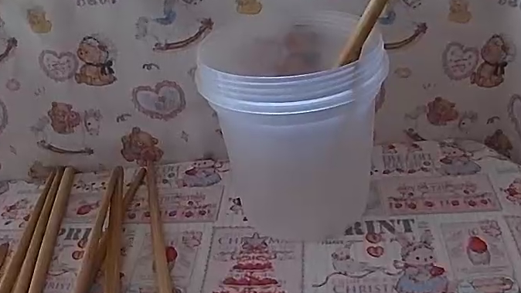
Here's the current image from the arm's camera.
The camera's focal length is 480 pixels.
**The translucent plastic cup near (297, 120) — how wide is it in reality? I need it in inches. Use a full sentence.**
Edge to edge, the translucent plastic cup near (297, 120) spans 3.1 inches.

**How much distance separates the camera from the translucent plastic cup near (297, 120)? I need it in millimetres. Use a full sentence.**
Measured from the camera, the translucent plastic cup near (297, 120) is 204 millimetres away.

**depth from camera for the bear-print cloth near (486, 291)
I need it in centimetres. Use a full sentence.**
The distance between the lens and the bear-print cloth near (486, 291) is 20.5 centimetres.

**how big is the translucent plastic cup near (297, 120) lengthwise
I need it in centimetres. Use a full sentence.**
The length of the translucent plastic cup near (297, 120) is about 13.4 centimetres.

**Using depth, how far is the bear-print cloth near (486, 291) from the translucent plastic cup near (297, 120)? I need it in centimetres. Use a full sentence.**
The translucent plastic cup near (297, 120) lies at a distance from the bear-print cloth near (486, 291) of about 13.0 centimetres.

